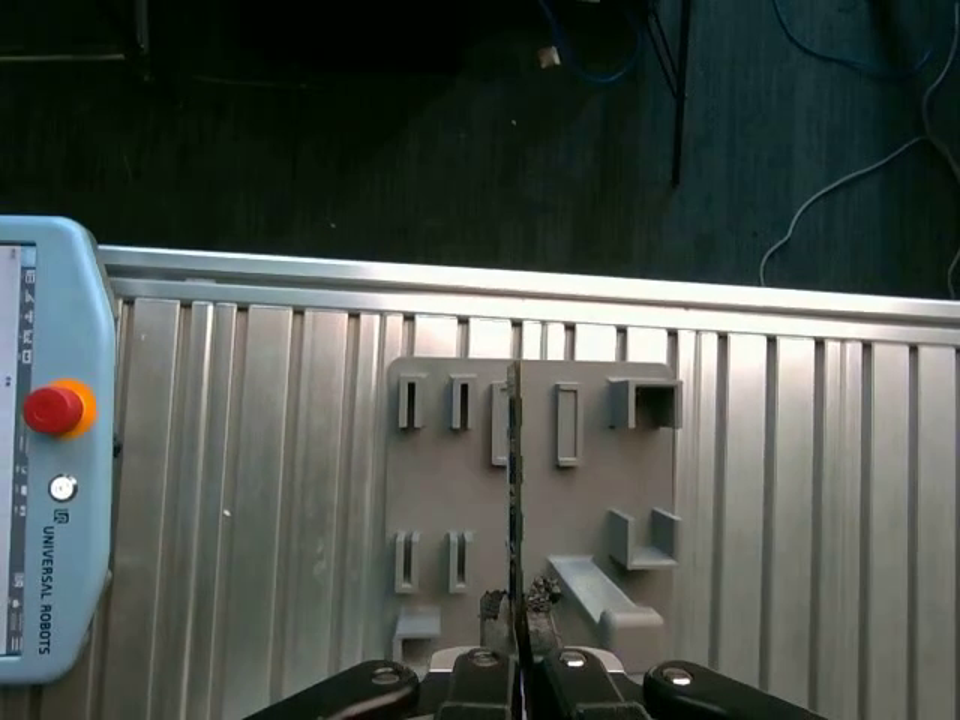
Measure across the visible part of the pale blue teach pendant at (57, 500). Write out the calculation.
True span ≈ 28.9 cm
Edges: (57, 218), (57, 677)
Span in pixels = 677 - 218 = 459 px
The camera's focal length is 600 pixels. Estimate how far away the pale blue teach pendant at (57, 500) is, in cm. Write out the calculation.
Distance = focal length · true span / span in pixels = 600 · 28.9 / 459 = 37.8 cm
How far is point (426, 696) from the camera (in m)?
0.106
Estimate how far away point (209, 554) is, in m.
0.412
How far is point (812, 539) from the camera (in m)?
0.449
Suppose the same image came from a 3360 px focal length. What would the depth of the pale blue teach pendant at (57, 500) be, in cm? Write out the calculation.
Distance = focal length · true span / span in pixels = 3360 · 28.9 / 459 = 211.6 cm
